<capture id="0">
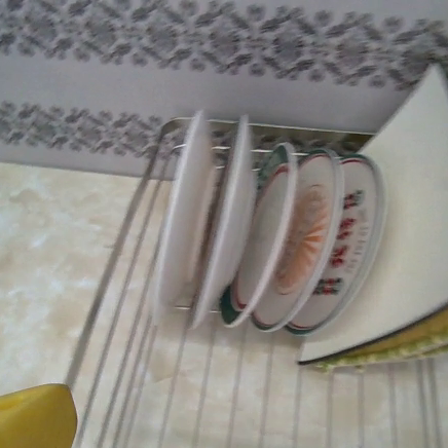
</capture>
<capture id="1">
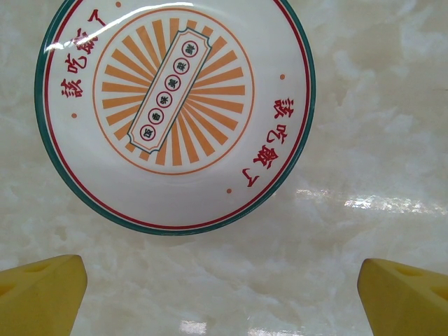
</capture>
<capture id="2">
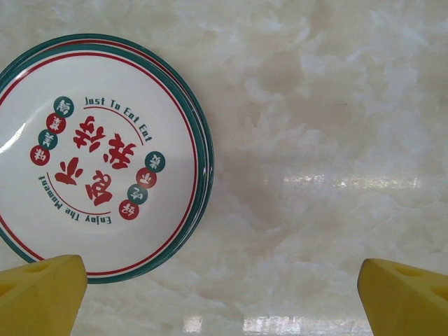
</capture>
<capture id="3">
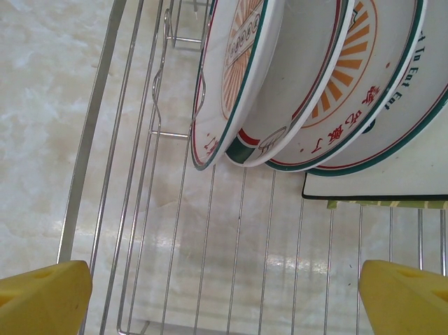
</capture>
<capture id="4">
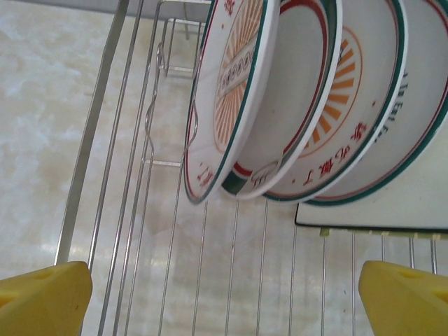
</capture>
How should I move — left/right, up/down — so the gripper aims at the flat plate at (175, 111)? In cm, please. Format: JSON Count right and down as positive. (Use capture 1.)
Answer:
{"right_cm": -3.6, "down_cm": -1.9}
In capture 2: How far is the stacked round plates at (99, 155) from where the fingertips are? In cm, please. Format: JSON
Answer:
{"estimate_cm": 16.3}
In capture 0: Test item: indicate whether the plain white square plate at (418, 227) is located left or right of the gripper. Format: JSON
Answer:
{"estimate": "right"}
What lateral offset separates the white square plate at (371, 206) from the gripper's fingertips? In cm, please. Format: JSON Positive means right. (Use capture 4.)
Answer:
{"right_cm": 11.2}
